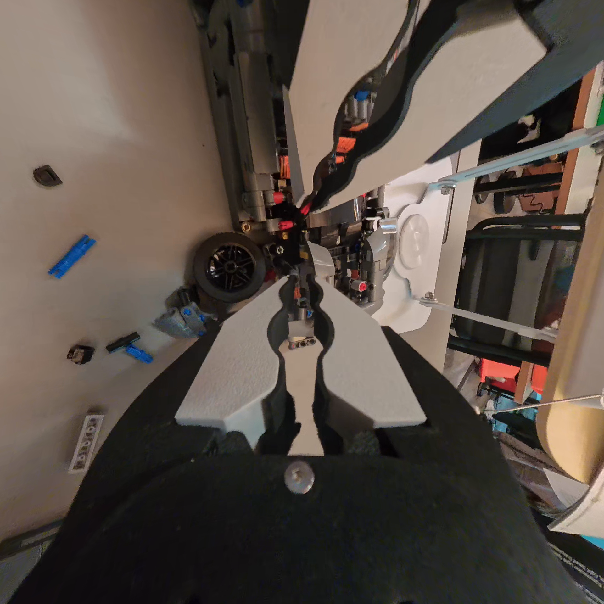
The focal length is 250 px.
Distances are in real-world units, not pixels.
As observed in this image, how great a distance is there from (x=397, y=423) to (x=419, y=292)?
0.300m

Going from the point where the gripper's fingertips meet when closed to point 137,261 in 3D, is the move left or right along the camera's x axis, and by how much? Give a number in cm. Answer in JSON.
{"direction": "left", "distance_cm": 9.2}

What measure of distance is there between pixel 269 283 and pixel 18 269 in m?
0.125

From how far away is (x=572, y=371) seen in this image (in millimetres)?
167

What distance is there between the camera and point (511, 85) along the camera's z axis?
0.074m

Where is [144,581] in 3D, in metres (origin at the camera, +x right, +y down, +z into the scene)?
(-0.023, 0.041, 0.038)

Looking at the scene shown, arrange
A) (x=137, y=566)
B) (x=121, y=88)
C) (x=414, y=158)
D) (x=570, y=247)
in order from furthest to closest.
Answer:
(x=570, y=247)
(x=121, y=88)
(x=414, y=158)
(x=137, y=566)

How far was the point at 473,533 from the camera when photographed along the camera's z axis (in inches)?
1.68

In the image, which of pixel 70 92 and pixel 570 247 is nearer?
pixel 70 92

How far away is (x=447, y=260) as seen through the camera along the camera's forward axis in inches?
14.94

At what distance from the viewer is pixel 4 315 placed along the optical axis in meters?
0.114

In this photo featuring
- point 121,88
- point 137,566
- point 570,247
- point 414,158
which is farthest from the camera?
point 570,247

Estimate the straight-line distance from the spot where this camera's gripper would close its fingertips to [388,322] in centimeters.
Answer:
18.8

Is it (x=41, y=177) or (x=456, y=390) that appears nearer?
(x=456, y=390)

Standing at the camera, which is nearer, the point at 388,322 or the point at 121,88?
the point at 121,88

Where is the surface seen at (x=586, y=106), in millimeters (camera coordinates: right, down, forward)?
(1110, -763, 988)

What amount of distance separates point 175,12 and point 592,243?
0.909ft

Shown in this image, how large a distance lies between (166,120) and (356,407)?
0.558 ft

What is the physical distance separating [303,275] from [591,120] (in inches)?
66.55

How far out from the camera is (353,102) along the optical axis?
0.140m

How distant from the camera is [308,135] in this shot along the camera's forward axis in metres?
0.098

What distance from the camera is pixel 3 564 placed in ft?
0.398

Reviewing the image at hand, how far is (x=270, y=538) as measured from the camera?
4.2 cm

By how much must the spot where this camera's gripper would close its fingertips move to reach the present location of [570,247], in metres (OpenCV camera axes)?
(0.863, -0.159, 0.661)

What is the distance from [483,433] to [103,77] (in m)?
0.204

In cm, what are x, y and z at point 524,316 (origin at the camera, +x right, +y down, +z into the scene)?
(81.0, 5.3, 92.2)

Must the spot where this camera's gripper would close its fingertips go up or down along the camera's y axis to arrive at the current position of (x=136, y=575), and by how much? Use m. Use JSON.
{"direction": "down", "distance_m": 0.056}
